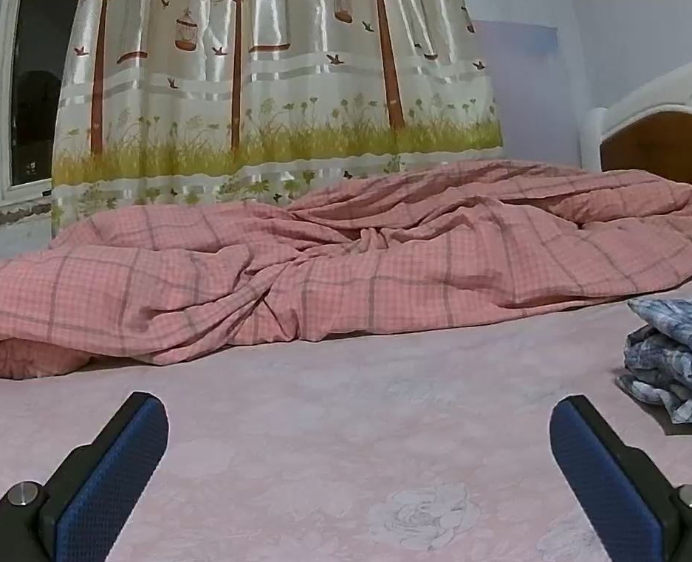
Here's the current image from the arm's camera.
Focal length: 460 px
**Could you estimate how far pixel column 98, row 12 is from the camera?**
42.0 inches

**Compute the norm of the vector from the bed seen at column 284, row 435 to pixel column 481, row 292.**
15.9 inches

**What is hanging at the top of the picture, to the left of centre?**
A patterned curtain

**Say the depth of the bed seen at column 284, row 435.**
15.9 inches

**Report the depth value at pixel column 139, row 227.**
31.7 inches

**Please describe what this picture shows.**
The picture shows a bed with a floral sheet, a rumpled pink checked blanket and a folded blue-and-white cloth at the right, with a patterned curtain behind it and two gripper fingers in the foreground.

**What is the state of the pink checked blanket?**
Rumpled and unfolded

